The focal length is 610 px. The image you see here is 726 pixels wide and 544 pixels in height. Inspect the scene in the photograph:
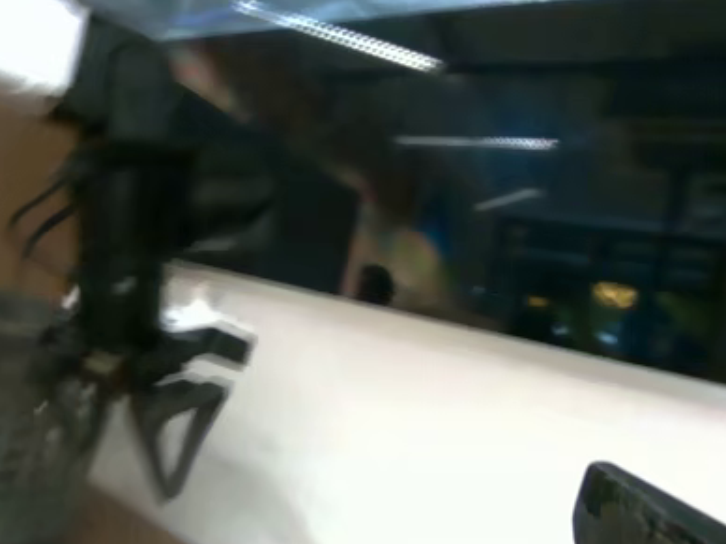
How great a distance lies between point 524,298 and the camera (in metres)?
2.987

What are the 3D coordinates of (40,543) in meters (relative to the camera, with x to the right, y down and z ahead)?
(-0.355, 0.300, 0.628)

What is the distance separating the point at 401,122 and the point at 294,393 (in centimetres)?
292.2

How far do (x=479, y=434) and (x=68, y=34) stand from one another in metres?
0.566

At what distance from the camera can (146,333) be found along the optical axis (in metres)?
0.361

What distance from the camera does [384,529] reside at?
716mm

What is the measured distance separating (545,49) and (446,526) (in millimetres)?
2853

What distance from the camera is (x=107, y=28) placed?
32.7cm

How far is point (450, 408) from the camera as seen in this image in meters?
0.710

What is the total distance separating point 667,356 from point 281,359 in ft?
7.532

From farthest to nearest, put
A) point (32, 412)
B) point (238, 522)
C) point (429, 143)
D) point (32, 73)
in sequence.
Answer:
point (429, 143) → point (238, 522) → point (32, 412) → point (32, 73)

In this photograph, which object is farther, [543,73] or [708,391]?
[543,73]

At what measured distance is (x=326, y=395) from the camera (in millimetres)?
790

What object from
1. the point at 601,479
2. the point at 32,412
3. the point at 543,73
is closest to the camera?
the point at 601,479

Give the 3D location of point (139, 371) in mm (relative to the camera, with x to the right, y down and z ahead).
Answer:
(-131, 58, 342)

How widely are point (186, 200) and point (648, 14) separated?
3.032 m

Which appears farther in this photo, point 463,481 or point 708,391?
point 463,481

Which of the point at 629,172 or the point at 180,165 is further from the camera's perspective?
the point at 629,172

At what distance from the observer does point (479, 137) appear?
10.823ft

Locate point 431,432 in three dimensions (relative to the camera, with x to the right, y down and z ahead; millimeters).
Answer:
(76, 185, 715)

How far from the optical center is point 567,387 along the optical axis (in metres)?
0.658

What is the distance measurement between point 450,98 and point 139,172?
3.259 meters

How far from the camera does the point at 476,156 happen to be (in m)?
3.279
